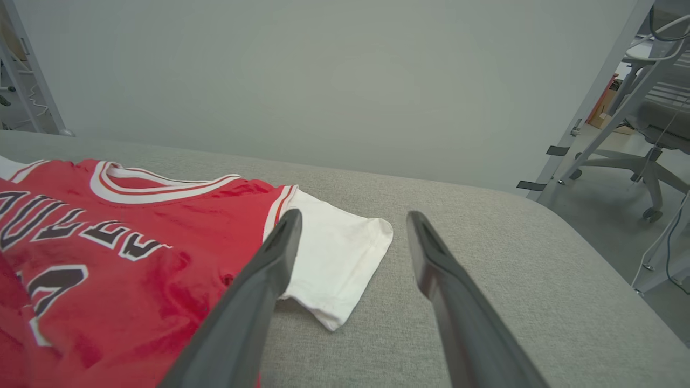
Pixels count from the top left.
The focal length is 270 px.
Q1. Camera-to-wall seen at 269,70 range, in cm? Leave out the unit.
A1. 51.9

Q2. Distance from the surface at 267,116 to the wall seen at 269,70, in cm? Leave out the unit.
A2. 9.3

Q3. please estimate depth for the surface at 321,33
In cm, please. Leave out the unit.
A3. 47.4

